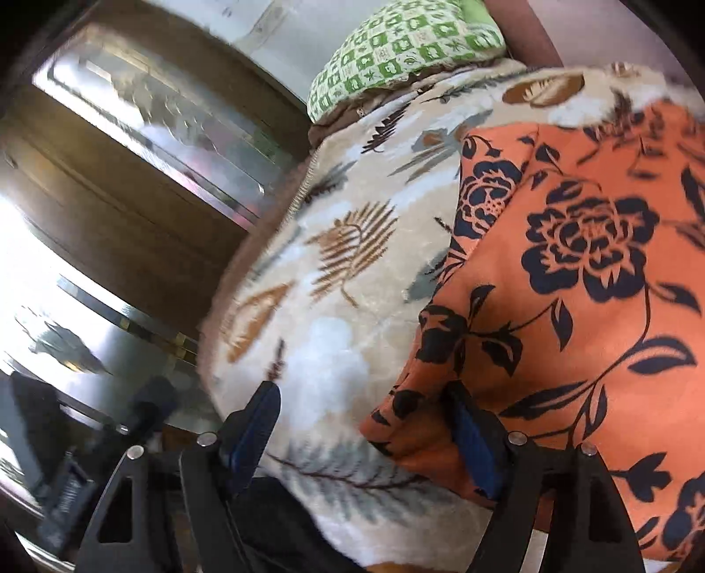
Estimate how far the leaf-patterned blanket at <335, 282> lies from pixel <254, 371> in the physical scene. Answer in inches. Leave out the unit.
6.1
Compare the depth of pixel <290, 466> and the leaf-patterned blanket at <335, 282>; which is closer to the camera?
pixel <290, 466>
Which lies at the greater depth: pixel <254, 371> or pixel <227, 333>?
pixel <227, 333>
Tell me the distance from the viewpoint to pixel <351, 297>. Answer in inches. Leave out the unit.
9.9
